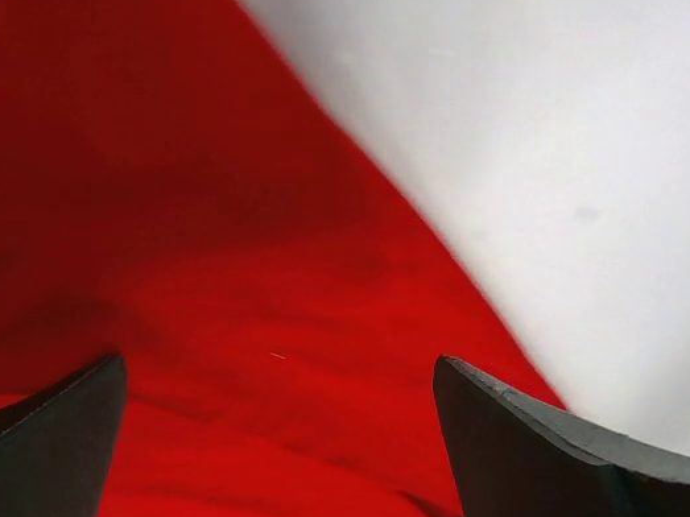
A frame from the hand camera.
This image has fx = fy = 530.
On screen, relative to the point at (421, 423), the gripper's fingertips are higher.
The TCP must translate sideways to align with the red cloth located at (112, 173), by 4.3 centimeters to the left.
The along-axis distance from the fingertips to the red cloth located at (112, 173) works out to 3.2 centimeters.
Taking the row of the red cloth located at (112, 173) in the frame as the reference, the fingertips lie below it.
